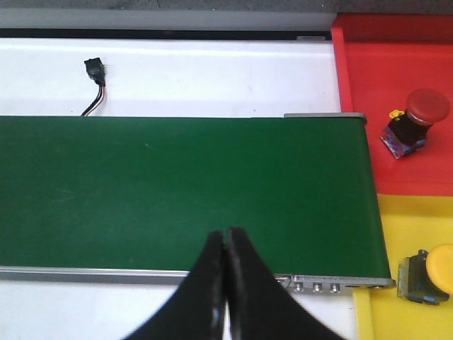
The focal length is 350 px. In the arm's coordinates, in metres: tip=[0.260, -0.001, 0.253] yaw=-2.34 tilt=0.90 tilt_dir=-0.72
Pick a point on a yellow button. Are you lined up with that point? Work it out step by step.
Yellow button: at (439, 260)
Where the gripper would land, going straight down: (246, 320)
Error right in the picture ≈ 0.148 m
Error up in the picture ≈ 0.038 m
Picture right, in the arm's axes = (cos(yaw), sin(yaw)) = (cos(-2.34), sin(-2.34)) = (-0.696, -0.718)
Picture up, in the arm's axes = (-sin(yaw), cos(yaw)) = (0.718, -0.696)
Move = error right × picture right + error up × picture up = 0.148 × (-0.696, -0.718) + 0.038 × (0.718, -0.696) = (-0.076, -0.133) m
Target = tip + move = (0.260, -0.001) + (-0.076, -0.133) = (0.184, -0.134) m
Distance to move = √((-0.076)² + (-0.133)²) = 0.153 m
Lined up (within 0.02 m)? 0.153 ≥ 0.02, so no
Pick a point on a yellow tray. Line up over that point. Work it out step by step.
Yellow tray: at (417, 222)
Where the gripper would land, going straight down: (246, 320)
Error right in the picture ≈ 0.175 m
Error up in the picture ≈ 0.094 m
Picture right, in the arm's axes = (cos(yaw), sin(yaw)) = (cos(-2.34), sin(-2.34)) = (-0.696, -0.718)
Picture up, in the arm's axes = (-sin(yaw), cos(yaw)) = (0.718, -0.696)
Move = error right × picture right + error up × picture up = 0.175 × (-0.696, -0.718) + 0.094 × (0.718, -0.696) = (-0.054, -0.191) m
Target = tip + move = (0.260, -0.001) + (-0.054, -0.191) = (0.206, -0.192) m
Distance to move = √((-0.054)² + (-0.191)²) = 0.198 m
Already lined up (within 0.02 m)? 0.198 ≥ 0.02, so no
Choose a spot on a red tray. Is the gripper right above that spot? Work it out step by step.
Red tray: at (389, 56)
Where the gripper would land, going straight down: (246, 320)
Error right in the picture ≈ 0.197 m
Error up in the picture ≈ 0.316 m
Picture right, in the arm's axes = (cos(yaw), sin(yaw)) = (cos(-2.34), sin(-2.34)) = (-0.696, -0.718)
Picture up, in the arm's axes = (-sin(yaw), cos(yaw)) = (0.718, -0.696)
Move = error right × picture right + error up × picture up = 0.197 × (-0.696, -0.718) + 0.316 × (0.718, -0.696) = (0.090, -0.361) m
Target = tip + move = (0.260, -0.001) + (0.090, -0.361) = (0.350, -0.362) m
Distance to move = √(0.090² + (-0.361)²) = 0.372 m
Lined up (within 0.02 m)? 0.372 ≥ 0.02, so no
